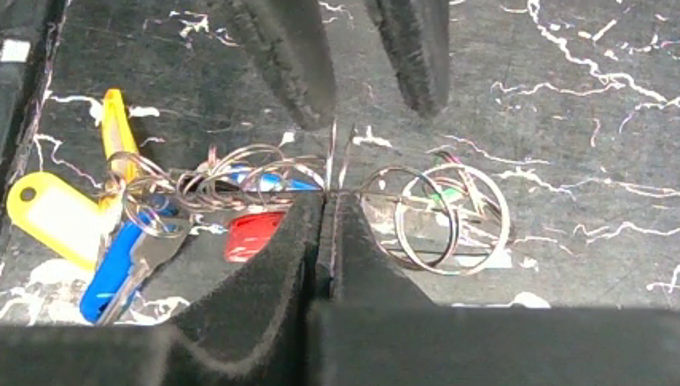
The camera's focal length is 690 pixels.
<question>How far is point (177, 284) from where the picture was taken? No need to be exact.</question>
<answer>27cm from the camera.</answer>
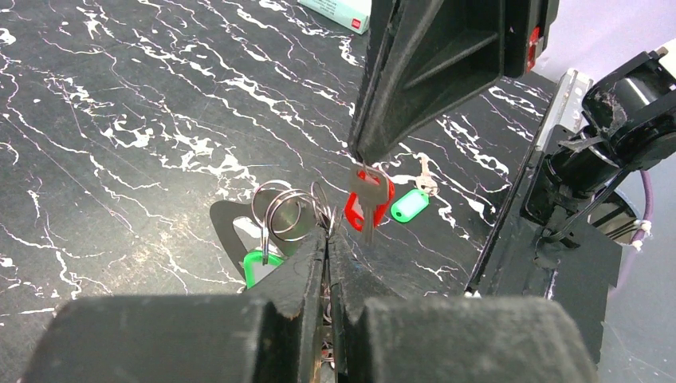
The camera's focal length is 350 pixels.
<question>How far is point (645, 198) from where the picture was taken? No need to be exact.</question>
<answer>44cm from the camera.</answer>
